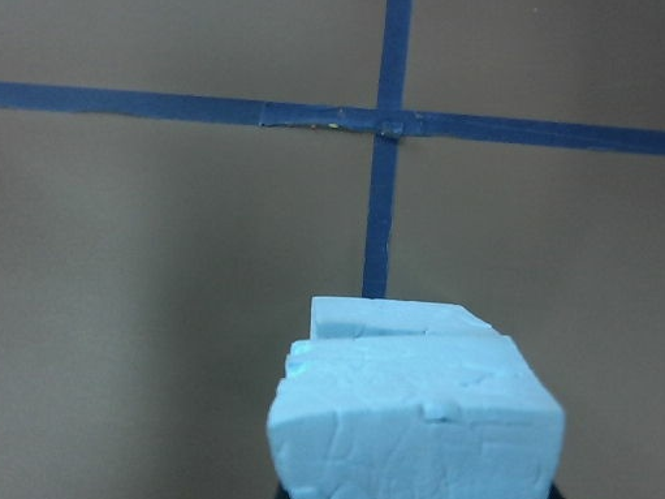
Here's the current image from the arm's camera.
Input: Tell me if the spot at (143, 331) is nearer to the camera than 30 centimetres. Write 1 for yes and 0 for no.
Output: 1
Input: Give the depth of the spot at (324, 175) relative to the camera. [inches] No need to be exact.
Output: 10 inches from the camera.
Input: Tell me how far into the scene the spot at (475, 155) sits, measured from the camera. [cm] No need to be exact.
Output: It's about 24 centimetres away.
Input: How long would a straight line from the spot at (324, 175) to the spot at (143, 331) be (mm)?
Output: Somewhere around 96 millimetres.
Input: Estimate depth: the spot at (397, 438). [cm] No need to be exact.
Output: Approximately 12 centimetres.
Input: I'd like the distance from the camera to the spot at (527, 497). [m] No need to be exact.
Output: The camera is 0.12 metres from the spot at (527, 497).
